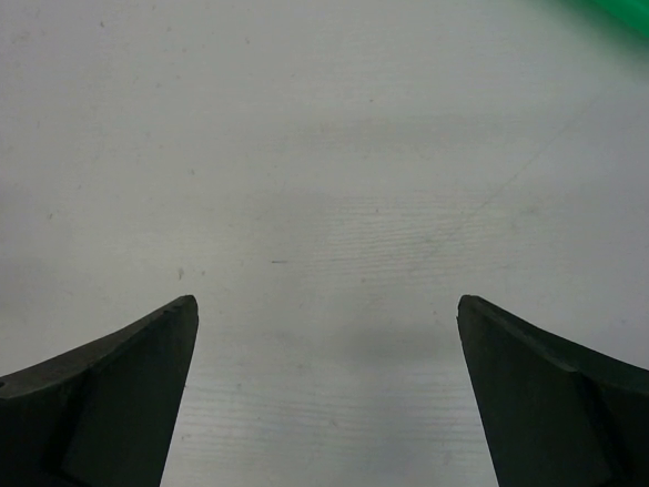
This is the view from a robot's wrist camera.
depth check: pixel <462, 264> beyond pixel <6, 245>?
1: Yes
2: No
2: No
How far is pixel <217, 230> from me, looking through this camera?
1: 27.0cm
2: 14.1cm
1: 27.0cm
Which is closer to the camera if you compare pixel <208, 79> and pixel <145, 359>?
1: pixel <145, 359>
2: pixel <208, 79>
1: pixel <145, 359>
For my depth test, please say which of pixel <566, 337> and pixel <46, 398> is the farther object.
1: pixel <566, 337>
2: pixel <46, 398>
1: pixel <566, 337>
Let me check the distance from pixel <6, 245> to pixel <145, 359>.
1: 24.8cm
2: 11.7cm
1: 24.8cm
